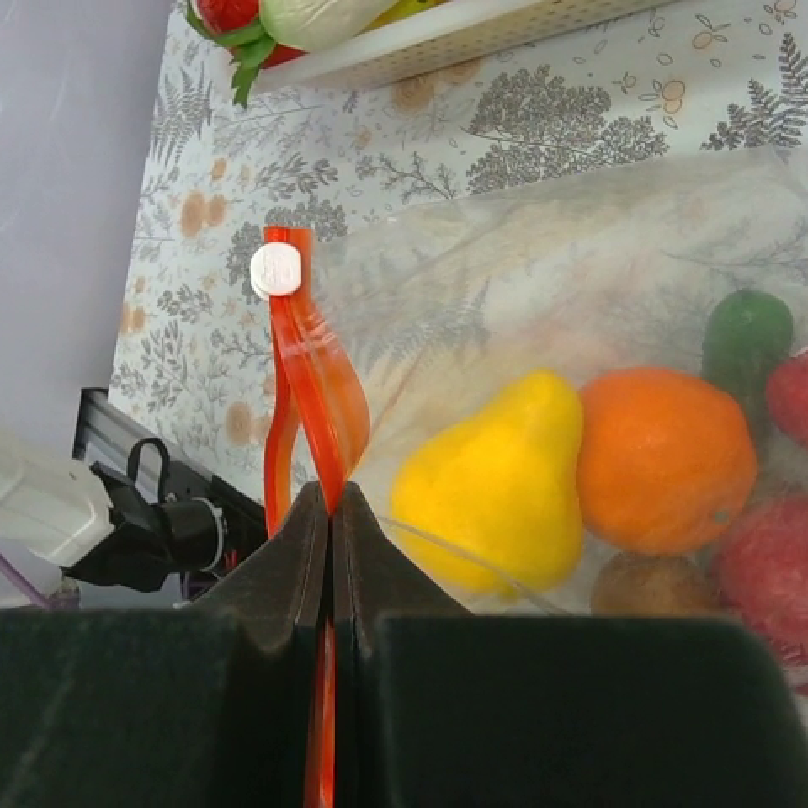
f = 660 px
> If the orange fruit at pixel <669, 458> were shoved straight away from the red fruit at pixel <797, 564>, which way would it slide in the camera's view, right or left?
A. left B. right
A. left
> Would pushing the red fruit at pixel <797, 564> away from the orange fruit at pixel <669, 458> send it rightward in this image?
A. no B. yes
B. yes
